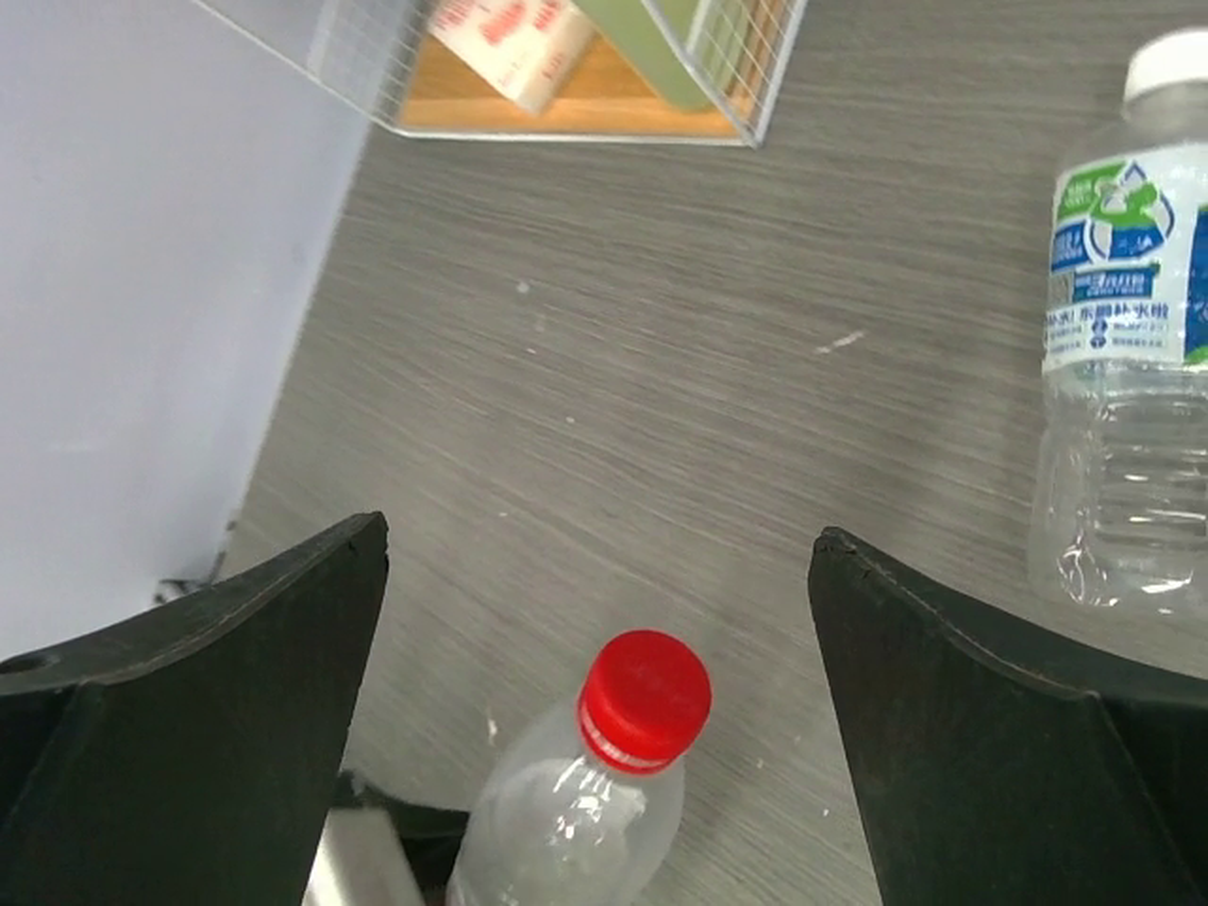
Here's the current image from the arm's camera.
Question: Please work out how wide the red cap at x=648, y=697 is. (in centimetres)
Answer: 3.0 cm

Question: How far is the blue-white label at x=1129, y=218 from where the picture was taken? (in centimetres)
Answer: 23.4 cm

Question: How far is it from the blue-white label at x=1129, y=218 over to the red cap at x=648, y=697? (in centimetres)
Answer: 21.5 cm

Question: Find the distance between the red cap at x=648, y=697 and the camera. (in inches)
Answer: 7.0 in

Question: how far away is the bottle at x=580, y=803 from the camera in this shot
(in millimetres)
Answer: 199 mm

